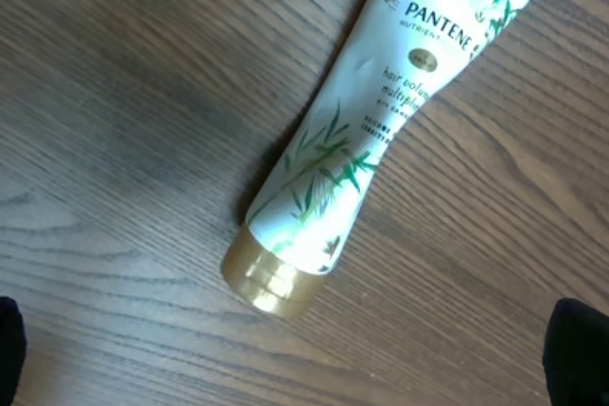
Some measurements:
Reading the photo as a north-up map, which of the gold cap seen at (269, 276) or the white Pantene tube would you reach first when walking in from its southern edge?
the gold cap
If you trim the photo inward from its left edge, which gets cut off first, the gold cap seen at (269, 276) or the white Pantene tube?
the gold cap
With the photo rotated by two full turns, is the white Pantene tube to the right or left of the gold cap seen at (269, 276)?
right
